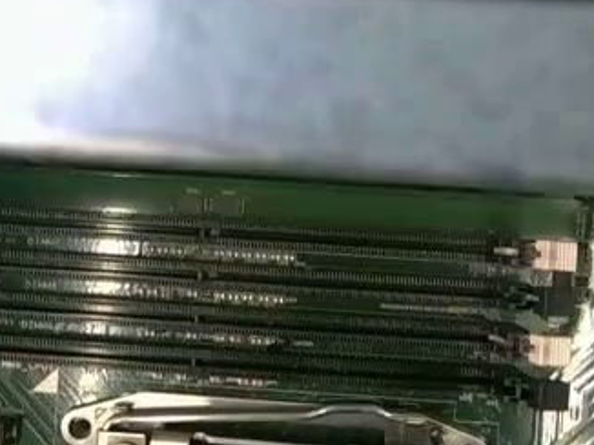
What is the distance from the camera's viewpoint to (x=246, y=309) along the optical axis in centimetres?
17.4

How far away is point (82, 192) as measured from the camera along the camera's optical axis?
17.5 centimetres

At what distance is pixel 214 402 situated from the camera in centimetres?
17.4

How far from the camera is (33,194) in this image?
0.17 metres

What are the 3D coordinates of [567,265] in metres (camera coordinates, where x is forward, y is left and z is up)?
(0.157, -0.059, -0.009)

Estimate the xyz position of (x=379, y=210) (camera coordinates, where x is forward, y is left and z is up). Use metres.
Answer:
(0.173, -0.020, 0.003)

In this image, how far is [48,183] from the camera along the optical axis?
0.17 meters

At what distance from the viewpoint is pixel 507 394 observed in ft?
0.56

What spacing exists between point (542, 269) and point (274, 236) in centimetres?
6.1

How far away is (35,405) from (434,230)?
0.10 metres

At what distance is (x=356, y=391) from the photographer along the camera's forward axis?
0.17 m

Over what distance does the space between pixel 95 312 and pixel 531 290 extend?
0.334 ft

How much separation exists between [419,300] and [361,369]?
22 mm

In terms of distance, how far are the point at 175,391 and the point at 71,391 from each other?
0.03 metres

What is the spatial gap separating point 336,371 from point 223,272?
36 mm

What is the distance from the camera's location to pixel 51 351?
0.574 ft

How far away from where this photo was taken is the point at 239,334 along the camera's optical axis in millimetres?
174

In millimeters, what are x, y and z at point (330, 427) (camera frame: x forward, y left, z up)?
(172, -8, -49)
